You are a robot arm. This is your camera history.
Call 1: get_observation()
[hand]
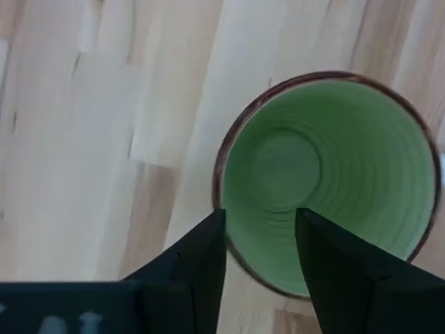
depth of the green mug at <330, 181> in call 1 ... 0.186 m
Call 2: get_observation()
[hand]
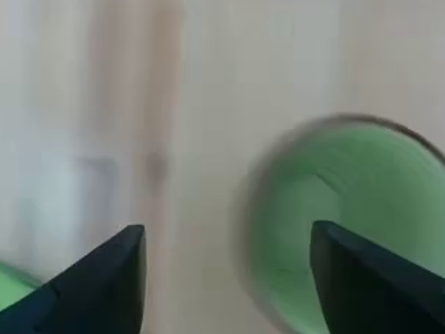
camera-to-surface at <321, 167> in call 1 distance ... 0.199 m
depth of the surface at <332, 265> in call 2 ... 0.096 m
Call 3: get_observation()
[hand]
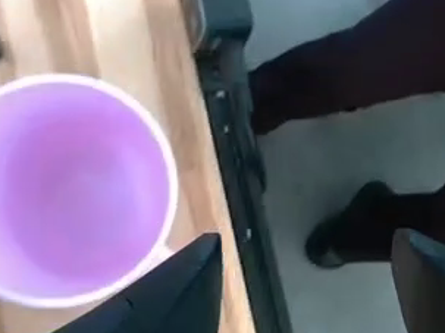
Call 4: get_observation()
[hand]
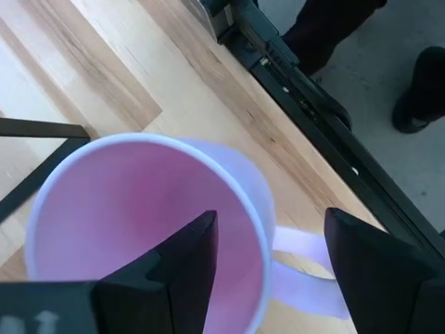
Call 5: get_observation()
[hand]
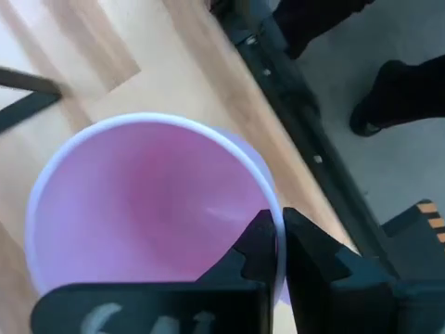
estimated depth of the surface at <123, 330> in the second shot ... 0.082 m
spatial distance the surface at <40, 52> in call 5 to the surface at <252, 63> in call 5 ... 0.129 m
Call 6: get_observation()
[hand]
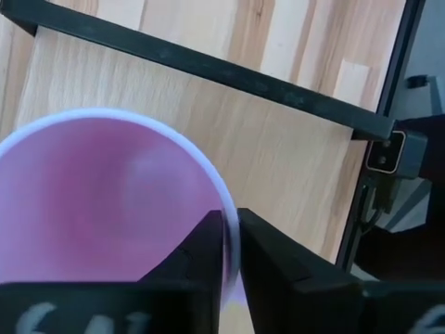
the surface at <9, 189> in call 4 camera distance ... 0.217 m
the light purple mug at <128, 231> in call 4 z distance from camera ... 0.157 m
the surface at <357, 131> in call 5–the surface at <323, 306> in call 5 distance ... 1.016 m
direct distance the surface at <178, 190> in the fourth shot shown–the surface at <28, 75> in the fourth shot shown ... 0.131 m
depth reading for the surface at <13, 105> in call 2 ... 0.409 m
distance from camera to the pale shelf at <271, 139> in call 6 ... 0.186 m
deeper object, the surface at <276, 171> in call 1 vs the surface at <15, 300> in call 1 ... the surface at <276, 171> in call 1
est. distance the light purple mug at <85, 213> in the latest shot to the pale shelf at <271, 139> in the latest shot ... 0.113 m
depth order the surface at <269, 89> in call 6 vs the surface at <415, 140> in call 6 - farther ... the surface at <415, 140> in call 6
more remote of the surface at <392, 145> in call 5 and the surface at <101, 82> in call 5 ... the surface at <392, 145> in call 5
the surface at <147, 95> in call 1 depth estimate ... 0.208 m
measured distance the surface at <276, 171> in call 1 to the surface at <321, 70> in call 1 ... 0.078 m
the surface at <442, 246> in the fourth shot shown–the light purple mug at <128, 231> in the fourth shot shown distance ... 0.173 m
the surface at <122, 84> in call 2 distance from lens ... 0.419 m
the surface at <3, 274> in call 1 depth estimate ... 0.215 m
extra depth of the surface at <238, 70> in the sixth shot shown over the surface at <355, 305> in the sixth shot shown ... 0.098 m
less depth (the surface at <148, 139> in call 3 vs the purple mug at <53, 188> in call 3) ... the surface at <148, 139> in call 3
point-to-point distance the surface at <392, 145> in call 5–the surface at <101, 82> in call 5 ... 1.029 m
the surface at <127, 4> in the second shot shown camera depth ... 0.424 m
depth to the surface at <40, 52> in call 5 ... 0.191 m
